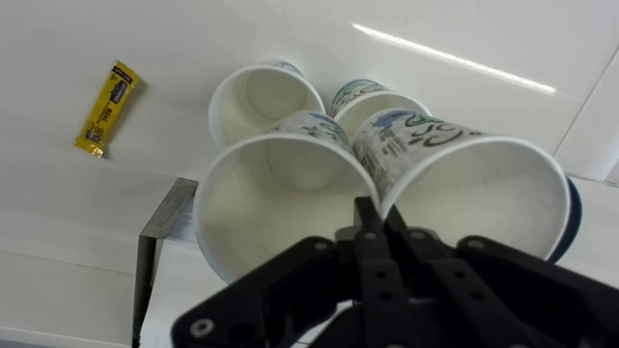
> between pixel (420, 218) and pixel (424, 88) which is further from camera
pixel (424, 88)
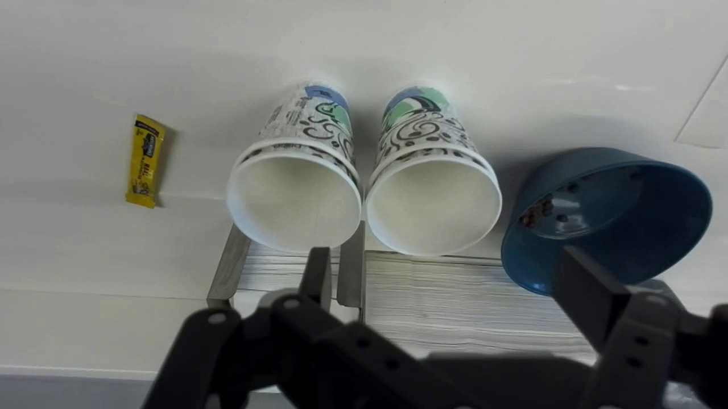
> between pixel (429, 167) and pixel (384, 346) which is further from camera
pixel (429, 167)
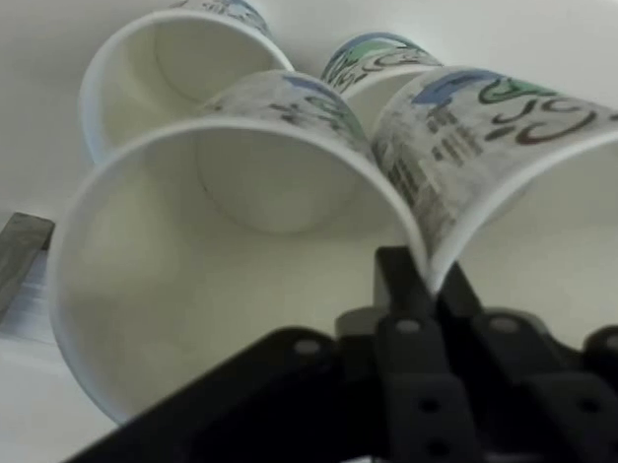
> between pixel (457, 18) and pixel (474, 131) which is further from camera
pixel (457, 18)
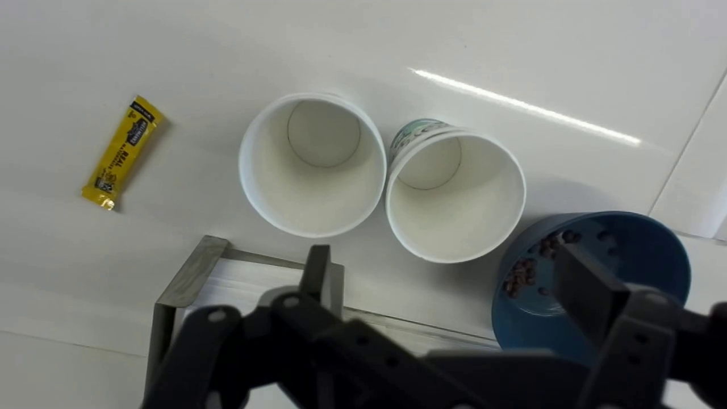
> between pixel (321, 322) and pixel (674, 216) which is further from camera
pixel (674, 216)
